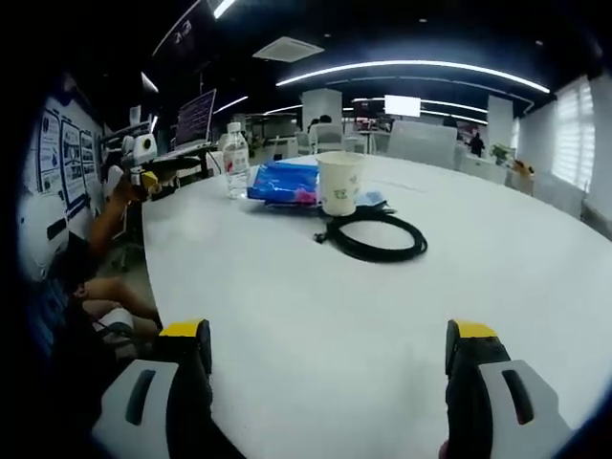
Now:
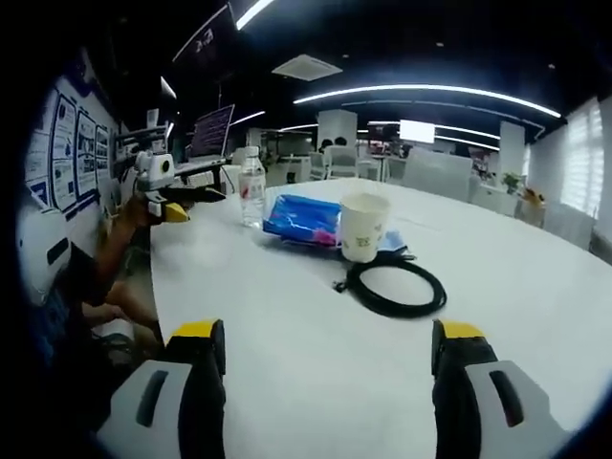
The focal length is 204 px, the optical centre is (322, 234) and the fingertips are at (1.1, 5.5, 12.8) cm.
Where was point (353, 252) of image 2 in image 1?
[332, 206]
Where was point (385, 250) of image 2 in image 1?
[365, 205]
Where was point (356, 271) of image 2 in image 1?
[336, 224]
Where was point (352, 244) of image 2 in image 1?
[330, 197]
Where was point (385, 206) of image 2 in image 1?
[360, 158]
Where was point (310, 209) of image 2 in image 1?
[291, 174]
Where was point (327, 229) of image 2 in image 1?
[307, 190]
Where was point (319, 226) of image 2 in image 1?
[300, 187]
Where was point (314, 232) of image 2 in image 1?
[295, 193]
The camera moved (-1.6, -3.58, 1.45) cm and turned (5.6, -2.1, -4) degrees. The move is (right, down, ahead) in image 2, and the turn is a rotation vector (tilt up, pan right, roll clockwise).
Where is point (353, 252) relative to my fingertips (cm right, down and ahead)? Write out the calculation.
In image 1: (332, 206)
Lens distortion: small
Corrected for the turn = (332, 206) rotated by (-5.6, 2.1, 4) degrees = (341, 227)
Parallax in y = 227 - 252 = -25 px
Pixels from centre = 227 - 234 = -7 px
Depth = (focal length * move down - pixels from centre * move ahead) / parallax = (204 * (-3.58) - (-7) * 1.45) / (-25) = (-730.32 - (-10.15)) / (-25) = -720.17 / (-25) = 28.8 cm
Right of the camera ≈ 4.4 cm
Down from the camera ≈ 2.7 cm
Offset = (right, down, depth) - fingertips = (4.4, 2.7, 28.8) - (1.1, 5.5, 12.8) = (3.3, -2.8, 16.0) cm
If I closed now, would that point be between the fingertips? no
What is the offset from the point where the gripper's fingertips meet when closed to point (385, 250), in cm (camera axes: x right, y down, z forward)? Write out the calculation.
In image 1: (365, 205)
Lens distortion: small
Corrected for the turn = (365, 205) rotated by (-5.6, 2.1, 4) degrees = (374, 228)
Parallax in y = 228 - 250 = -22 px
Pixels from centre = 228 - 234 = -6 px
Depth = (focal length * move down - pixels from centre * move ahead) / parallax = (204 * (-3.58) - (-6) * 1.45) / (-22) = (-730.32 - (-8.7)) / (-22) = -721.62 / (-22) = 32.8 cm
Right of the camera ≈ 10.5 cm
Down from the camera ≈ 2.7 cm
Offset = (right, down, depth) - fingertips = (10.5, 2.7, 32.8) - (1.1, 5.5, 12.8) = (9.4, -2.8, 20.0) cm
If I closed now, would that point be between the fingertips? no
